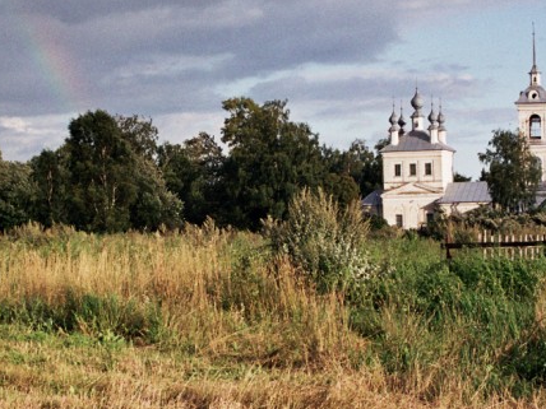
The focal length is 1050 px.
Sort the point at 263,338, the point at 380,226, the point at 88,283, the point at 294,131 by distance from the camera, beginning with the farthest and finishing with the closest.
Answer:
1. the point at 294,131
2. the point at 380,226
3. the point at 88,283
4. the point at 263,338

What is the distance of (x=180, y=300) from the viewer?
13664mm

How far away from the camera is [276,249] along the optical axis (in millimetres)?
14857

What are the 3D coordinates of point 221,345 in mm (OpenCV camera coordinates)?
(-571, 1544, 11594)

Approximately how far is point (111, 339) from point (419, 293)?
415 centimetres

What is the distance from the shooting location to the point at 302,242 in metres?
14.6

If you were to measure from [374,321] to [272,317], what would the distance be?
4.62 feet

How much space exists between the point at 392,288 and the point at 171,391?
5.49 meters

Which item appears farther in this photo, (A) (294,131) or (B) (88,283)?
(A) (294,131)

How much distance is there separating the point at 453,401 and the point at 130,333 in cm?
499

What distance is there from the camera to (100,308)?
1306cm

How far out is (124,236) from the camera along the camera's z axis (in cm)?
2282

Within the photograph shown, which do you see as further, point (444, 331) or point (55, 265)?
point (55, 265)

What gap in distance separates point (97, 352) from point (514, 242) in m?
9.56

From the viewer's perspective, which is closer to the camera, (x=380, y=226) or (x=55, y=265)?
(x=55, y=265)

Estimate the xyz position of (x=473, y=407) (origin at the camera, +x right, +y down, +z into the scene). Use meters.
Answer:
(1.60, 1.61, 8.58)

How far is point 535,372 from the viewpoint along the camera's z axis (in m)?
10.2

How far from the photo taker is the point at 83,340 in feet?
38.9

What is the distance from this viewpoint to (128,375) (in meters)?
9.58

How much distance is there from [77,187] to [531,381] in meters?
40.4

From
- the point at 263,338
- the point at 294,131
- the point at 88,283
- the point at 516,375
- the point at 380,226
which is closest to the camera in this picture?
the point at 516,375

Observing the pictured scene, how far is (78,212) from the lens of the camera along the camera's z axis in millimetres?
48041

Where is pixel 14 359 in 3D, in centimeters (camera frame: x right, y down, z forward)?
(-257, 155, 1047)
